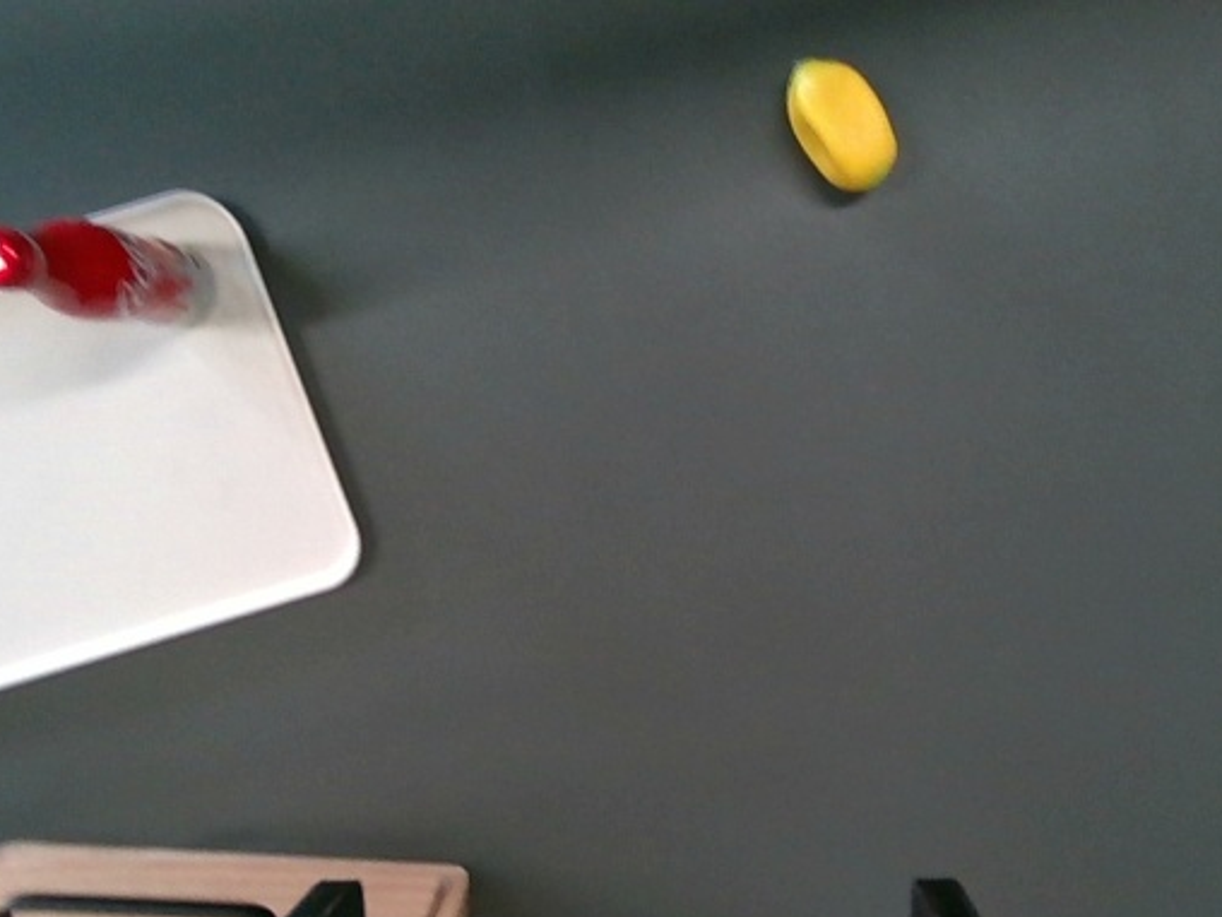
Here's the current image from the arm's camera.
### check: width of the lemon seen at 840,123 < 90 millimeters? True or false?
true

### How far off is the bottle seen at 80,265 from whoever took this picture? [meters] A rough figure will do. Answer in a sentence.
The camera sees the bottle seen at 80,265 at a depth of 0.44 meters.

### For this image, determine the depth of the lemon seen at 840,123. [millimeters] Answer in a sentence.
The lemon seen at 840,123 has a depth from the camera of 564 millimeters.

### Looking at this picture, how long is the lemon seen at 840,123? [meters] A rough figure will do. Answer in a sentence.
The actual length of the lemon seen at 840,123 is close to 0.09 meters.

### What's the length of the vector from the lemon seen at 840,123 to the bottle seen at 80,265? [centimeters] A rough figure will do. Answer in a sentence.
The estimated distance from the bottle seen at 80,265 to the lemon seen at 840,123 is 42 centimeters.

